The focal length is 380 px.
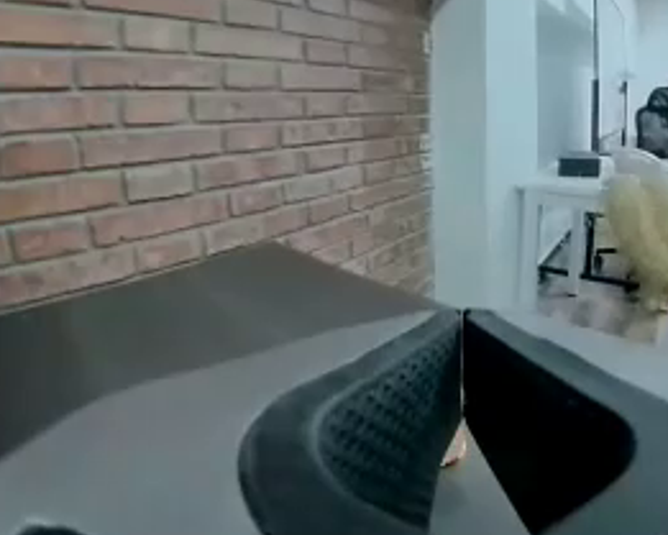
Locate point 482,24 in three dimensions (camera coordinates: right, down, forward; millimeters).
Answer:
(391, -665, 868)

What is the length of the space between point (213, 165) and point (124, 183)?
6.30 inches

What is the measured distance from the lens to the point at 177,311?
591 millimetres

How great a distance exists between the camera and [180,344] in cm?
51.7

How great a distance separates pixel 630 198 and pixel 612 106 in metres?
2.438

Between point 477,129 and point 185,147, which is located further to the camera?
point 477,129

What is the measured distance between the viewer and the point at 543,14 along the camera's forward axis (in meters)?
1.286

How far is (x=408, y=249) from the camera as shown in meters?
1.188

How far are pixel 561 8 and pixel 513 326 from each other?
2.012 meters

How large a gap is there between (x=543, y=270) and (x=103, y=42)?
2331 millimetres

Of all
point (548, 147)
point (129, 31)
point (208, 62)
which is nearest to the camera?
point (129, 31)

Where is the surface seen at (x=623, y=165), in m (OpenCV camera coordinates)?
(1.100, -0.326, 1.184)

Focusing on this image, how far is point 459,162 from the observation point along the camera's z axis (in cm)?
109.2

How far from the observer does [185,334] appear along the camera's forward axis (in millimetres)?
536

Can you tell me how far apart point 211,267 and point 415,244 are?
0.674m

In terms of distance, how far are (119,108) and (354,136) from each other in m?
0.530

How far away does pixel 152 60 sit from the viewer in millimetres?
581

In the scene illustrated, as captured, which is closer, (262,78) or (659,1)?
(262,78)

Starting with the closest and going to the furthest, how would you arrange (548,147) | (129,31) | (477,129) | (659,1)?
1. (129,31)
2. (477,129)
3. (548,147)
4. (659,1)

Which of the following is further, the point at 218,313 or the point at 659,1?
the point at 659,1

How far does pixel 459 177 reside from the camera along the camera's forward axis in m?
1.112

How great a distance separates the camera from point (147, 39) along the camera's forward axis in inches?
22.07

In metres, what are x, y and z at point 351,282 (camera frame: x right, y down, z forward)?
(0.028, 0.025, 0.646)
